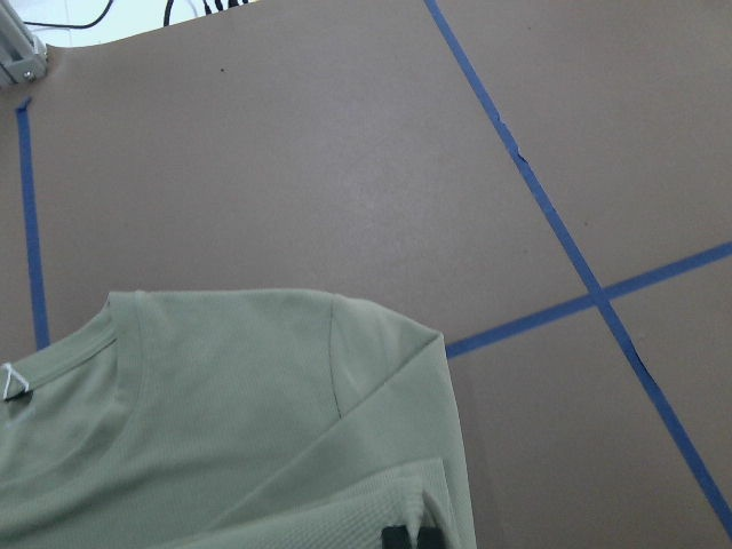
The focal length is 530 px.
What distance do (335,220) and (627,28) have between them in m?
0.340

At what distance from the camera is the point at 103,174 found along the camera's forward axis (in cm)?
45.1

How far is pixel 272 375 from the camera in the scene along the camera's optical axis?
371mm

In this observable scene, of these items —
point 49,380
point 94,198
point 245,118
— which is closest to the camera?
point 49,380

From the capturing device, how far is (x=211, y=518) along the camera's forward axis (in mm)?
330

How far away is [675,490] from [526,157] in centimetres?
26.5

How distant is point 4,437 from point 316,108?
1.143 ft

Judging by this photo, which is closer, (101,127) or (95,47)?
(101,127)

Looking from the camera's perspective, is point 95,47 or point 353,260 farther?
point 95,47

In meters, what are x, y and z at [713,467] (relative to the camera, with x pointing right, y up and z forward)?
(0.220, -0.124, 0.335)

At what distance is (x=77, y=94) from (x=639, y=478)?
1.821ft

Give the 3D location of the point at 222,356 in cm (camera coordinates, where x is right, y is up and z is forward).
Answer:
(-10.4, -6.0, 37.8)

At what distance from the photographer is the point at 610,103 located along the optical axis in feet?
1.515

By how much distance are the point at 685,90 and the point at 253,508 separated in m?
0.486

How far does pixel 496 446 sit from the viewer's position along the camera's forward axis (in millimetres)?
346

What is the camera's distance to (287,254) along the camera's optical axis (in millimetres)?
411

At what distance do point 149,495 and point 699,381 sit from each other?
372mm

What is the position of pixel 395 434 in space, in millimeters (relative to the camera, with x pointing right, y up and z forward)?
(18, -107, 351)

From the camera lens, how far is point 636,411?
35.2 cm

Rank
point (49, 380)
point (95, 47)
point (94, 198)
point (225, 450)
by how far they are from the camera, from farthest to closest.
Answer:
point (95, 47), point (94, 198), point (49, 380), point (225, 450)

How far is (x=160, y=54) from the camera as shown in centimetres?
50.8

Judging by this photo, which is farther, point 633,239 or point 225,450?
point 633,239

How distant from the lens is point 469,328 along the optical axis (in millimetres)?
381
